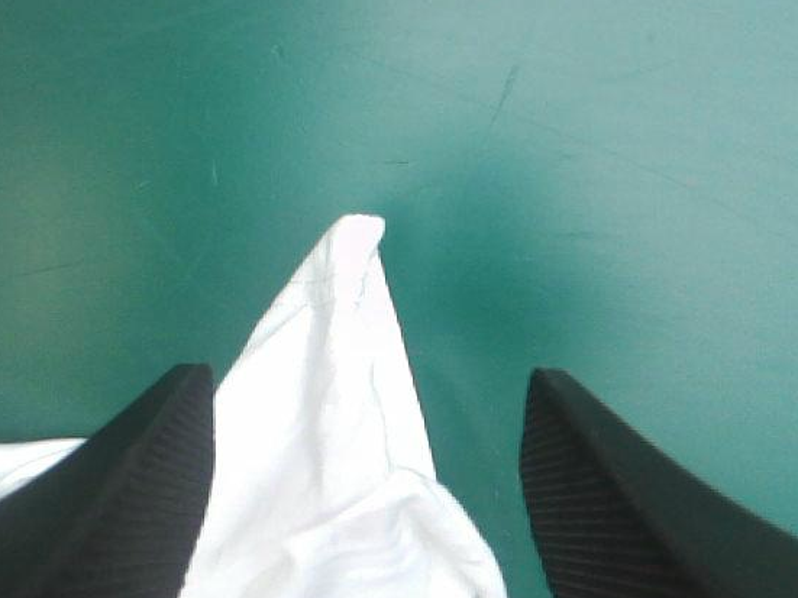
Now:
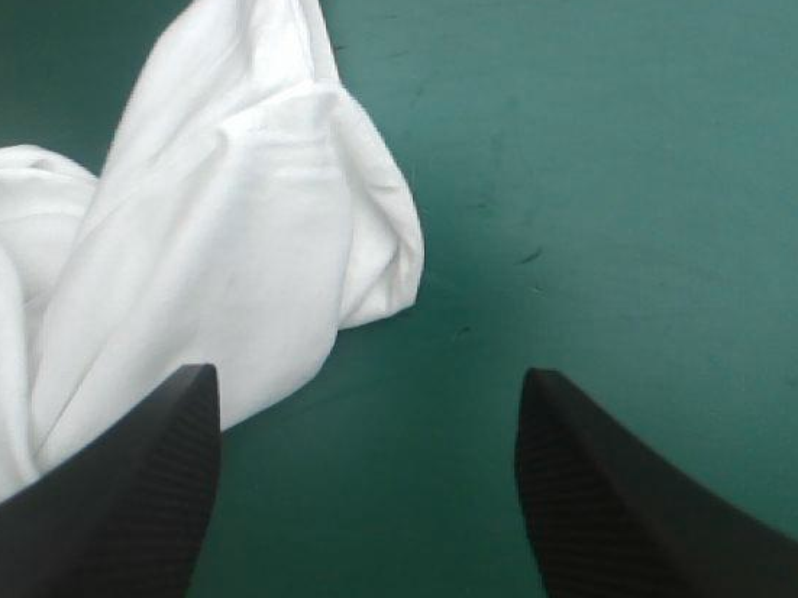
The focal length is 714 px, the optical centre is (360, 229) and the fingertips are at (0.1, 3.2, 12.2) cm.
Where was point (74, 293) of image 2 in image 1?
out of view
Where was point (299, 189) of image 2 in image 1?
[372, 585]
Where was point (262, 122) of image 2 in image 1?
[331, 539]
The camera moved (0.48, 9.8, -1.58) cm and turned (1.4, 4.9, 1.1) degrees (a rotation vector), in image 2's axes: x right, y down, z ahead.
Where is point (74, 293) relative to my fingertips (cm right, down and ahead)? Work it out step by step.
Match in image 1: out of view, so can't triangulate
Depth by eye ~ 18.7 cm
Right of the camera = (x - centre x) * depth / focal length = (74 - 360) * 18.7 / 714 = -7.5 cm
Down from the camera = (y - centre y) * depth / focal length = (293 - 229) * 18.7 / 714 = 1.7 cm
From the fingertips = (right, down, depth) - fingertips = (-7.5, 1.7, 18.7) - (0.1, 3.2, 12.2) = (-7.6, -1.5, 6.5) cm
Would the fingertips close on that exact spot? no
